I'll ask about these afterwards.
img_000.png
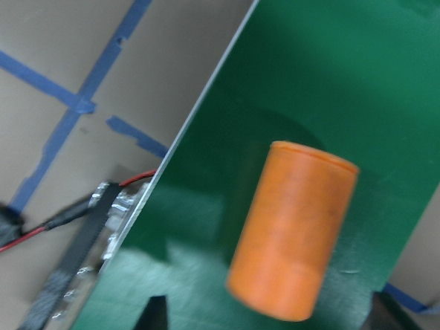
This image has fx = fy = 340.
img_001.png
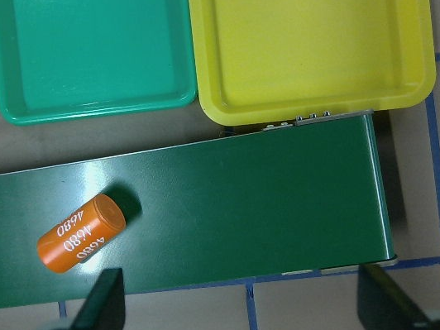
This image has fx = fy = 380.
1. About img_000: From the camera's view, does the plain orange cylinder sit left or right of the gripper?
right
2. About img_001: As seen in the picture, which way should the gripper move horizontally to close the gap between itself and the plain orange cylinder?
left
